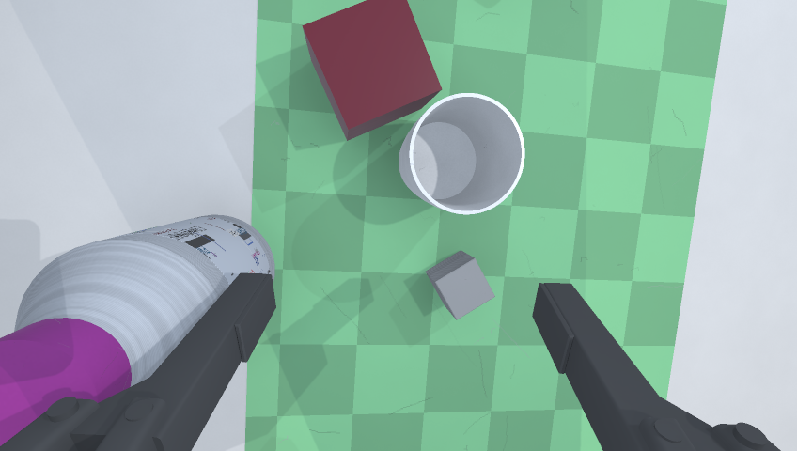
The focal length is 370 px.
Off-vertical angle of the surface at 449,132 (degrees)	90
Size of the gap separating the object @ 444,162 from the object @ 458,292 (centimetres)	3.0
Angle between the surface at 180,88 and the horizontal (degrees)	0
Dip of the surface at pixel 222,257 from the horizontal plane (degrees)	90
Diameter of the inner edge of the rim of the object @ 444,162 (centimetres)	4.8
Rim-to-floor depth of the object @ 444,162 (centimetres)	4.9
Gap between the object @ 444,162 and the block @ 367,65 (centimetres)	0.5
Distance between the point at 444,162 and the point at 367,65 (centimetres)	7.0
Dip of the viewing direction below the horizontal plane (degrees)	79
